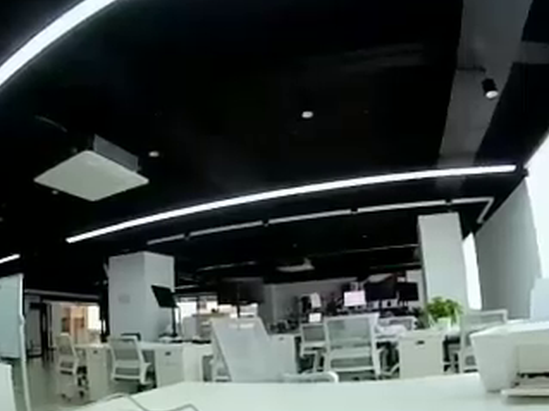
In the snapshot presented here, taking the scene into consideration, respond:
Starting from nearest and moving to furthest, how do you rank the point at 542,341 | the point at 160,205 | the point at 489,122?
the point at 542,341 → the point at 489,122 → the point at 160,205

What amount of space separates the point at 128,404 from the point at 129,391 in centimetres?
356.4

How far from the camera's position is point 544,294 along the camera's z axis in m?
0.818

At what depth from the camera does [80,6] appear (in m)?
1.571

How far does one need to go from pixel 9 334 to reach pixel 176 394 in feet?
6.306

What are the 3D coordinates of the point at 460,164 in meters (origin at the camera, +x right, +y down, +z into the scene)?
(2.431, -0.648, 4.343)

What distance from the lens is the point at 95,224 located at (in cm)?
507.9

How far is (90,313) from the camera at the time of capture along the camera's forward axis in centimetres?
569.7

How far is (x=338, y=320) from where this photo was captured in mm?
3132

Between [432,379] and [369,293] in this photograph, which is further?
[369,293]

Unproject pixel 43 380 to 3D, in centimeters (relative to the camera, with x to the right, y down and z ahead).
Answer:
(-362.2, 246.2, 423.0)

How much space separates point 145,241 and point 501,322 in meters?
5.369

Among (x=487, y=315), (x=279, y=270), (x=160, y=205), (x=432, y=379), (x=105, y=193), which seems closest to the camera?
(x=432, y=379)

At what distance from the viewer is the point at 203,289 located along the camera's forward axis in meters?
5.575

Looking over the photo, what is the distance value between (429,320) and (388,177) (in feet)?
5.752

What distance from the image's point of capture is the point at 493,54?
2.325 metres

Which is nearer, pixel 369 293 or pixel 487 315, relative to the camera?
pixel 487 315

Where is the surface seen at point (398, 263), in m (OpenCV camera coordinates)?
(2.026, 0.910, 5.606)

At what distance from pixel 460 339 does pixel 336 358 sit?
1150mm

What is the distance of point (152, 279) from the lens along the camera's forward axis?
585.8 centimetres

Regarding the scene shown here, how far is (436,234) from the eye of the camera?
5.555 m

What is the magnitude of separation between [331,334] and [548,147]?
3.324 m
